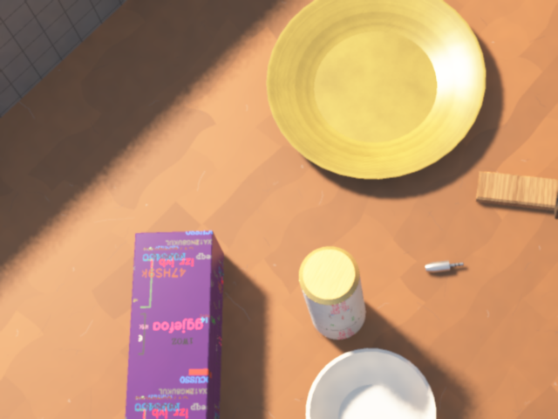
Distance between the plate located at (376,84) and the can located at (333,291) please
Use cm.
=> 29.4
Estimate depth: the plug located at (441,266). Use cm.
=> 110.8
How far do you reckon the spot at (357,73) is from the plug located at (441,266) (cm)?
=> 22.9
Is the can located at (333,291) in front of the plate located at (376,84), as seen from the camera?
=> Yes.
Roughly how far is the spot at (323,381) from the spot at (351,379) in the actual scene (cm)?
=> 3.1
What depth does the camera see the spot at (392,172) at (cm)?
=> 113.3
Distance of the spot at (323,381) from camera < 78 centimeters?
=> No.
